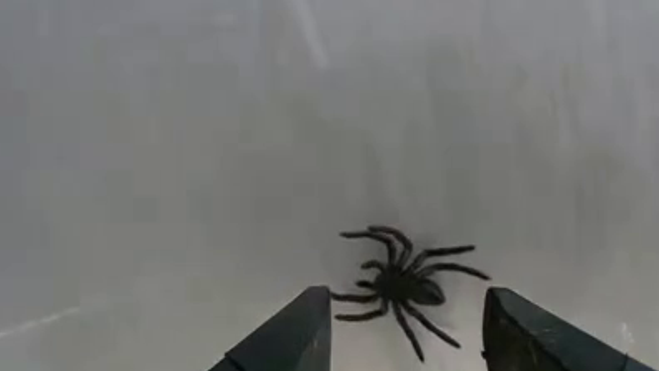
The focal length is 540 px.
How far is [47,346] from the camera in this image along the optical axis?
0.14m

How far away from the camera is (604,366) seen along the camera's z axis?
68 mm

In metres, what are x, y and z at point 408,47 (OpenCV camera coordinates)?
(0.017, -0.029, 0.115)

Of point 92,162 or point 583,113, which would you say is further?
point 92,162

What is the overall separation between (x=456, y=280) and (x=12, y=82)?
0.11 m

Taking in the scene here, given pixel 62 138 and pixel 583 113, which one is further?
pixel 62 138

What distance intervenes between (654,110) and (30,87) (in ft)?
0.45

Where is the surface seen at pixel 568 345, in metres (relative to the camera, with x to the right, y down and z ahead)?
(0.035, 0.024, 0.076)

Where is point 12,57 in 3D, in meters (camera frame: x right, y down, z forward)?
(-0.072, -0.029, 0.130)

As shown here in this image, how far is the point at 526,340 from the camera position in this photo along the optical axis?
0.08 metres

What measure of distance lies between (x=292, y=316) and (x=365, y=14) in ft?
0.21

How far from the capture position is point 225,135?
0.408 feet

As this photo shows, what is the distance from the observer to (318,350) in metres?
0.08

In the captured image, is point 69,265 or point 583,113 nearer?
point 583,113

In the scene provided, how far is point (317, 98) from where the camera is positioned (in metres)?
0.12

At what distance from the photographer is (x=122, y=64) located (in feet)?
0.41

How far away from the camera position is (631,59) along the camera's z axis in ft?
0.35

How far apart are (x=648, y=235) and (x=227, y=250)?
0.310 feet

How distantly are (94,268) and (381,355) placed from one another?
0.240ft

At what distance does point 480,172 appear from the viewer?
4.57 inches
